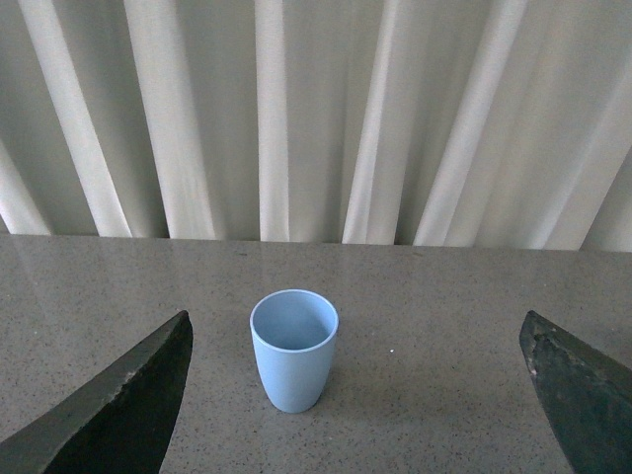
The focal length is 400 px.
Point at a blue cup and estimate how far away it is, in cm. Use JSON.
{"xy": [292, 321], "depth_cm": 39.7}
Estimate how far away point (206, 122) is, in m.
0.547
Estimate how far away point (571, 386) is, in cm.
8.1
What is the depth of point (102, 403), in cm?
6.7
